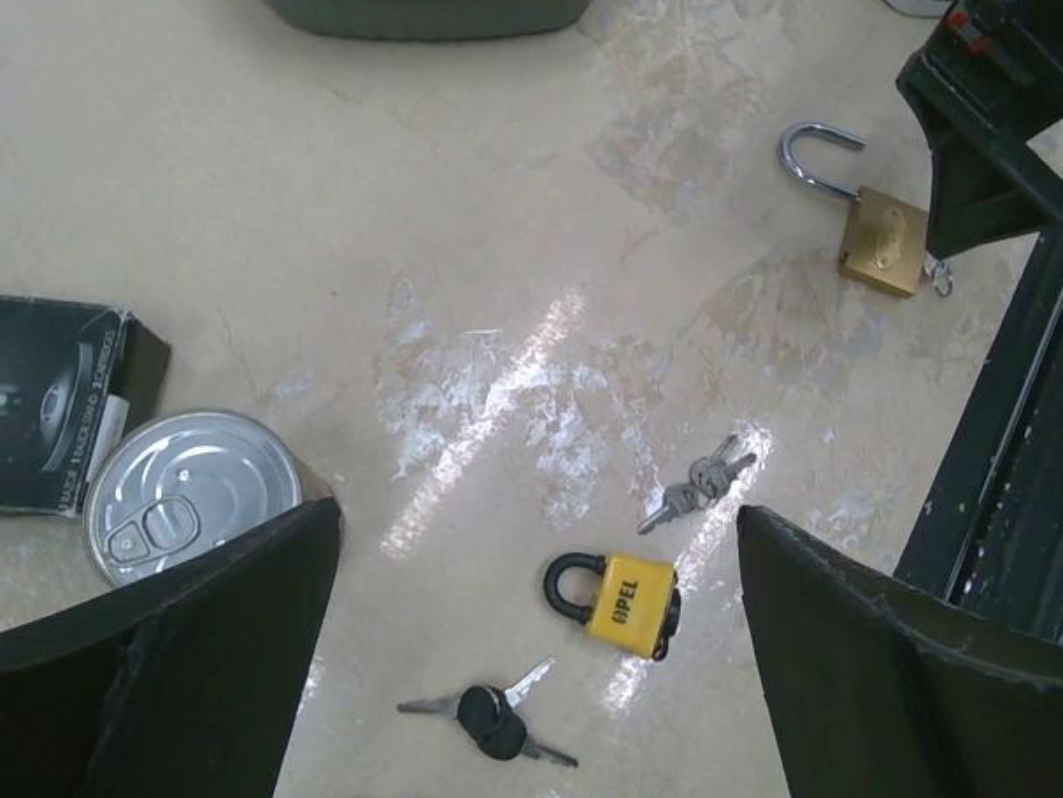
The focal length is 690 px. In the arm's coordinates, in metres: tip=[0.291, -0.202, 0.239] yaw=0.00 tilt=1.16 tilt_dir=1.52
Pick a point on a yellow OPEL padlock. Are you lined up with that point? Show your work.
Yellow OPEL padlock: at (634, 614)
Spot straight below the gripper: (501, 581)
Gap right in the image ≈ 0.065 m
Gap up in the image ≈ -0.016 m
Image right, in the arm's axes = (cos(yaw), sin(yaw)) = (cos(0.00), sin(0.00)) = (1.000, 0.000)
Image up, in the arm's axes = (-sin(yaw), cos(yaw)) = (0.000, 1.000)
Move = gap right · image right + gap up · image up = 0.065 · (1.000, 0.000) + (-0.016) · (0.000, 1.000) = (0.065, -0.016) m
New position = tip + move = (0.291, -0.202) + (0.065, -0.016) = (0.356, -0.218) m
Length of the move = √(0.065² + (-0.016)²) = 0.067 m
Lined up (within 0.02 m)? 0.067 ≥ 0.02, so no
